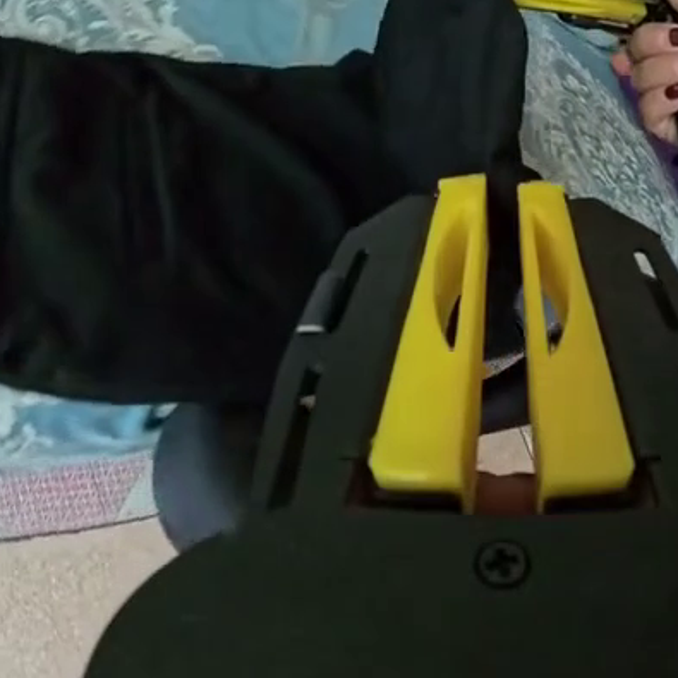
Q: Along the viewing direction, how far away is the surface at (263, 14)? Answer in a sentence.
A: The estimated depth of the surface at (263, 14) from the camera is 18.1 in.
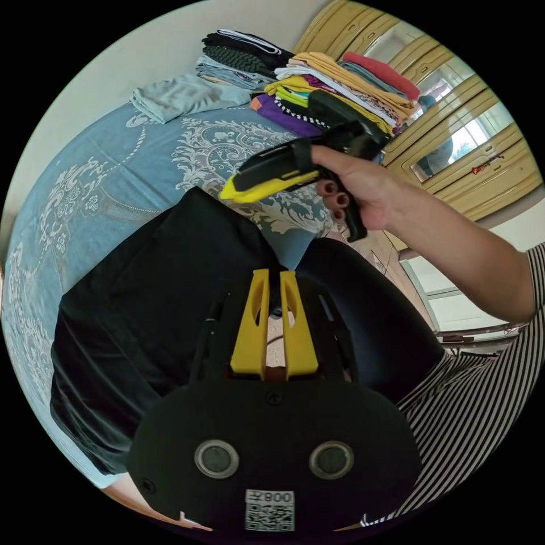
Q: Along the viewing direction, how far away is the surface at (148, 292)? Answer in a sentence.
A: The estimated depth of the surface at (148, 292) from the camera is 8.4 in.
